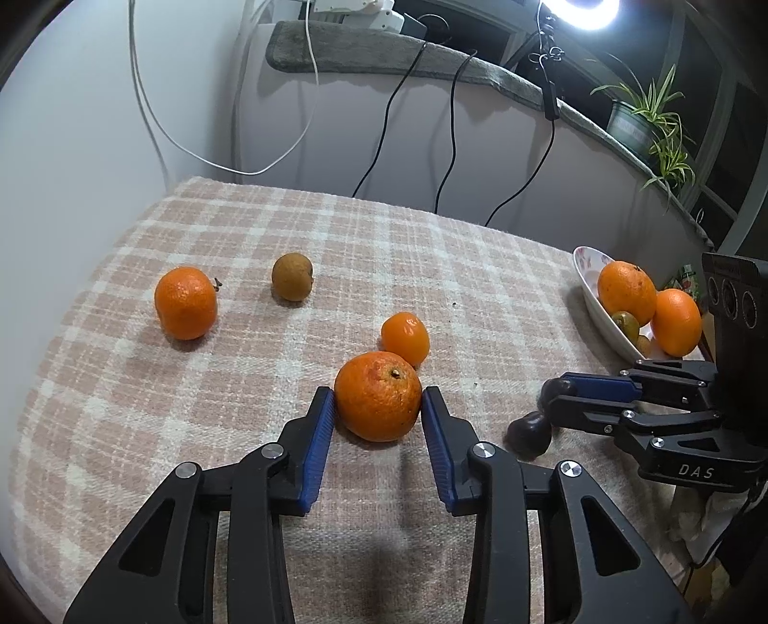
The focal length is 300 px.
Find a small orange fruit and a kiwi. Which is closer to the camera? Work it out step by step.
Small orange fruit: pixel (377, 389), depth ≈ 10.9 cm
Kiwi: pixel (292, 280), depth ≈ 15.3 cm
Compare the depths: 10.9 < 15.3
Answer: small orange fruit
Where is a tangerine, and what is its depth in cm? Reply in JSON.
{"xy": [625, 289], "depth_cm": 19.8}
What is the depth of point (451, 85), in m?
0.28
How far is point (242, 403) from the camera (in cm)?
11.8
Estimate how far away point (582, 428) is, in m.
0.12
